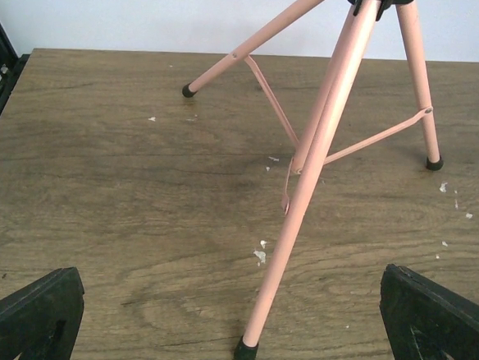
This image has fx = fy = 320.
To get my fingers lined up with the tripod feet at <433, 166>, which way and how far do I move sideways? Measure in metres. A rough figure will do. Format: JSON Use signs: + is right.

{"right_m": 0.28}

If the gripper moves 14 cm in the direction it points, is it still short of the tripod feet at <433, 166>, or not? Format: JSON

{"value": true}

